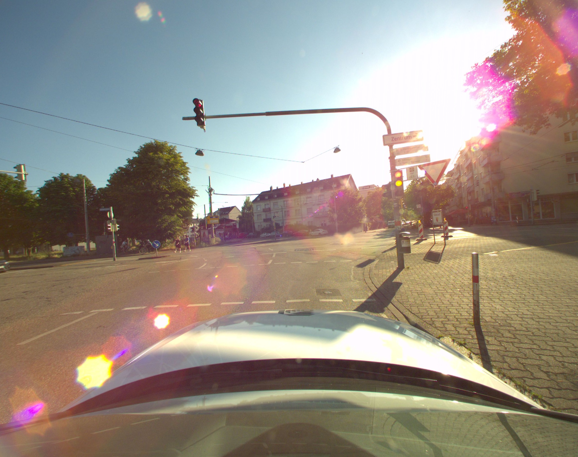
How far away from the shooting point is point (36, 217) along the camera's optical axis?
1321 inches

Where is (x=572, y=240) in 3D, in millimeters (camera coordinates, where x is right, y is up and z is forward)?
(11641, -531, 9003)

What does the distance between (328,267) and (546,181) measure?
4041 centimetres

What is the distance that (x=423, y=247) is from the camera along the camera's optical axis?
10565mm

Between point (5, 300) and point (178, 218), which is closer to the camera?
point (5, 300)

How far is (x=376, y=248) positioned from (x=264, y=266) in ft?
24.1

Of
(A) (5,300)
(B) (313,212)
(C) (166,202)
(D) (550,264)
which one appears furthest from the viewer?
(B) (313,212)

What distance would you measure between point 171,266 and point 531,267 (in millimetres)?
13025

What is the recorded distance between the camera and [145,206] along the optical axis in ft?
98.3

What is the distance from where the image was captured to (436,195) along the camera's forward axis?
37069 mm

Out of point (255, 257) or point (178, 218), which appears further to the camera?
point (178, 218)

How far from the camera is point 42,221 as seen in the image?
34.4m

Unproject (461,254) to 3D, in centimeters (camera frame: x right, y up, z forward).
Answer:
(627, -100, 808)

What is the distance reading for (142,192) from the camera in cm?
2917

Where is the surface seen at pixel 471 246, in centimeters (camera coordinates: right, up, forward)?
(799, -85, 971)

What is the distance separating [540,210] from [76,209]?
70174 millimetres

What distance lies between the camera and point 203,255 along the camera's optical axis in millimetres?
15240

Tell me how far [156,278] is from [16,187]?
160 ft

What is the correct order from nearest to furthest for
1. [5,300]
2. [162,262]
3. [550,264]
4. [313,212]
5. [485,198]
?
[550,264] → [5,300] → [162,262] → [485,198] → [313,212]

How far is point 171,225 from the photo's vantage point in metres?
31.3

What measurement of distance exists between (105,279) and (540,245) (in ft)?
56.6

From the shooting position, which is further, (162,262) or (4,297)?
(162,262)

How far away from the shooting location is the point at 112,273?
10.5 metres
